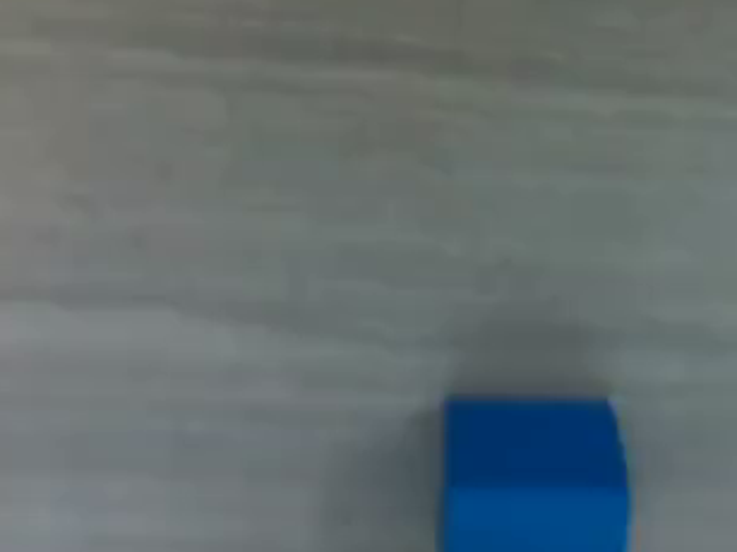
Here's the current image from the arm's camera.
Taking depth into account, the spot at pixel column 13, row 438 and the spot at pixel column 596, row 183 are nine centimetres apart.
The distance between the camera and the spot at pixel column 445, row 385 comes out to twenty-two centimetres.
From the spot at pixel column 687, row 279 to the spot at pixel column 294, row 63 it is seven centimetres.
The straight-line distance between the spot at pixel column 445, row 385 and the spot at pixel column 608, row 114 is five centimetres.
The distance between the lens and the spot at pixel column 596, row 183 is twenty-one centimetres.
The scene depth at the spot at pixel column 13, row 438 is twenty-three centimetres.
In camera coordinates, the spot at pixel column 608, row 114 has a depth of twenty centimetres.
